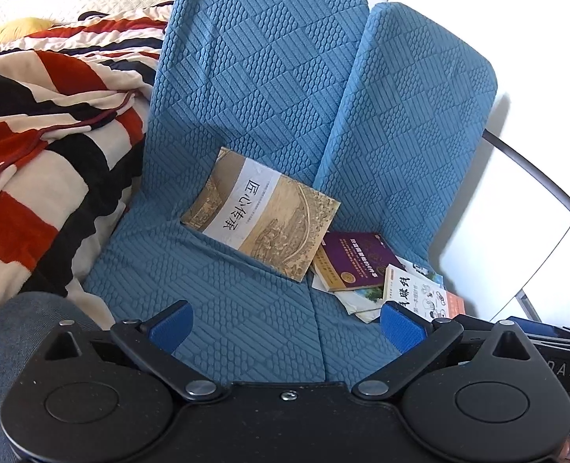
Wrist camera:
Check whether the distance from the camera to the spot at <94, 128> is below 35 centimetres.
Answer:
no
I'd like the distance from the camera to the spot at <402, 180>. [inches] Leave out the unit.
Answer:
21.8
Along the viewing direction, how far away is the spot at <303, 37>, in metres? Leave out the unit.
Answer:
0.415
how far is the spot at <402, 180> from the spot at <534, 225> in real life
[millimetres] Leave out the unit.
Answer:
327
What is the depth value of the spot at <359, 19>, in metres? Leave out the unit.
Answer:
0.398
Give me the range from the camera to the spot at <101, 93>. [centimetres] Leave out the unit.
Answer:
50.4
